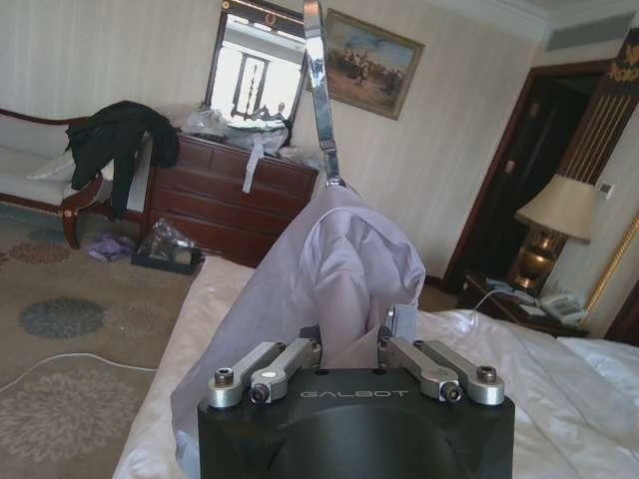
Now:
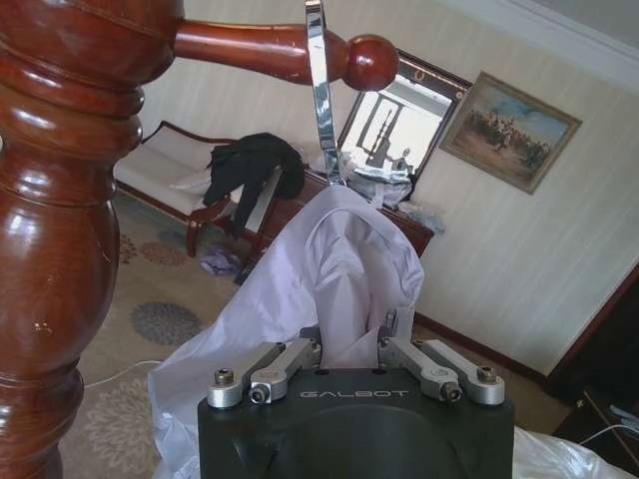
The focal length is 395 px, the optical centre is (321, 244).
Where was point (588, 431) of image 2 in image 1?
[473, 303]
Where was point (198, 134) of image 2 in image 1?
[45, 117]
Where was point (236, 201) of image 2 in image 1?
[109, 178]
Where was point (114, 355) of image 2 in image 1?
[9, 361]
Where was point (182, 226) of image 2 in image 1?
[54, 219]
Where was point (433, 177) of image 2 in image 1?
[306, 118]
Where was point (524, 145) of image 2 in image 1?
[381, 74]
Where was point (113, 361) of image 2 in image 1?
[9, 367]
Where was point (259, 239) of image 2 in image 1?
[146, 216]
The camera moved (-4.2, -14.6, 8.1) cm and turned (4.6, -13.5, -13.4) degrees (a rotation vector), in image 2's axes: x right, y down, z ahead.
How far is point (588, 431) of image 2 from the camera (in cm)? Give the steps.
In image 1: (473, 303)
Lens distortion: small
Without the rotation = (473, 303) rotated by (-4.6, 13.5, 13.4) degrees = (571, 396)
Disparity in y = 396 − 431 = -35 px
Pixels from centre = 396 − 244 = 152 px
Depth = (focal length × move down − pixels from centre × move ahead) ÷ disparity = (395 × (-14.6) − 152 × 8.1) ÷ (-35) = (-5767 − 1231.2) ÷ (-35) = -6998.2 ÷ (-35) = 199.9 cm
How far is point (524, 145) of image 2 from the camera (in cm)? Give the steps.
In image 1: (381, 74)
Lens distortion: small
Without the rotation = (381, 74) rotated by (-4.6, 13.5, 13.4) degrees = (515, 129)
Disparity in y = 129 − 145 = -16 px
Pixels from centre = 129 − 244 = -115 px
Depth = (focal length × move down − pixels from centre × move ahead) ÷ disparity = (395 × (-14.6) − (-115) × 8.1) ÷ (-16) = (-5767 − (-931.5)) ÷ (-16) = -4835.5 ÷ (-16) = 302.2 cm
